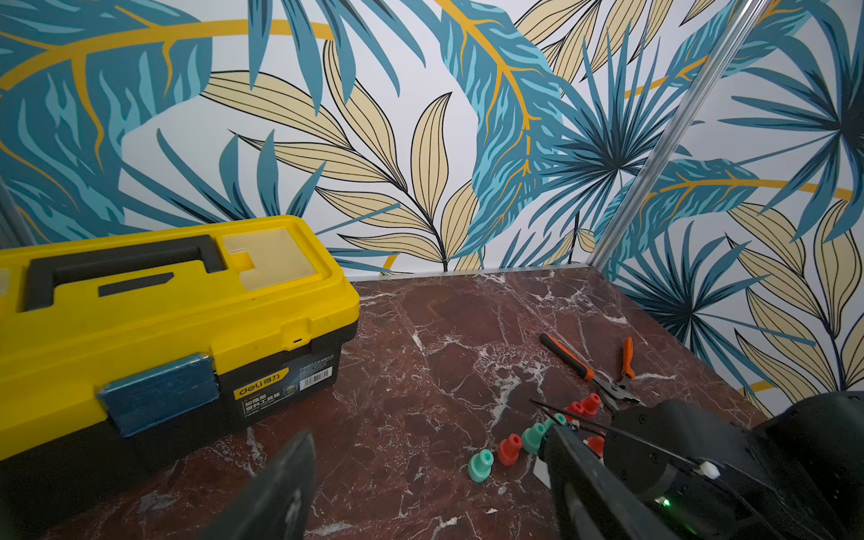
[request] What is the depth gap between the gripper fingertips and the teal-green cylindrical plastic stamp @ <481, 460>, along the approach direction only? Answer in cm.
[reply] Still 16.3 cm.
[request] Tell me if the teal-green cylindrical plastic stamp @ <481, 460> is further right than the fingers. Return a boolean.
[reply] true
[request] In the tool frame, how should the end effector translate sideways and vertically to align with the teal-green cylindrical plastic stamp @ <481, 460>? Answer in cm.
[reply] It's 6.0 cm right and 26.5 cm down in the gripper's frame.
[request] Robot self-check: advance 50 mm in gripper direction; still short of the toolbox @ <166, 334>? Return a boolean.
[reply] true
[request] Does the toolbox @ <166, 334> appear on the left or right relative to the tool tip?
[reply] Left, that's it.
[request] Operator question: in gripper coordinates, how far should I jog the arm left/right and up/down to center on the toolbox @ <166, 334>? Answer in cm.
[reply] The sideways and vertical offset from the gripper's axis to the toolbox @ <166, 334> is 20.4 cm left and 5.9 cm down.
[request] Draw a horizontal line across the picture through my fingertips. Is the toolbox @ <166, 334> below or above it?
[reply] The toolbox @ <166, 334> appears above the fingertips in the picture.
